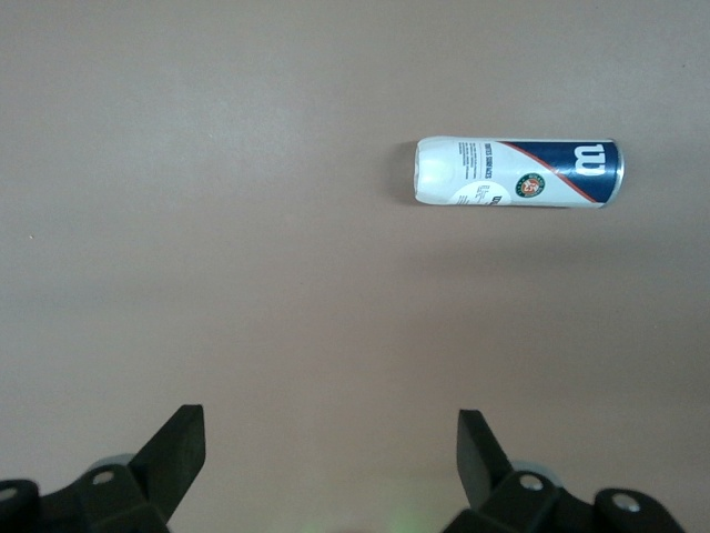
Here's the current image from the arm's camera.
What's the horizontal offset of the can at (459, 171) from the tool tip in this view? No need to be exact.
It's 12 cm to the right.
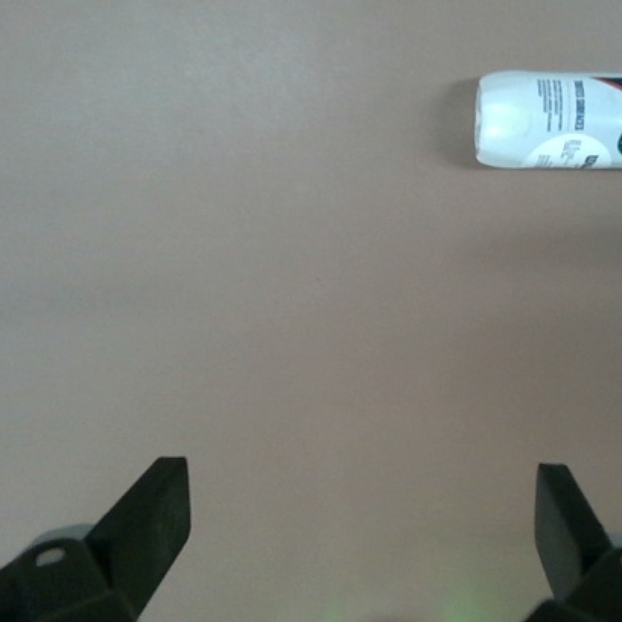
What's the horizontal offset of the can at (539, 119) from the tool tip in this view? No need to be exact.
It's 11 cm to the right.
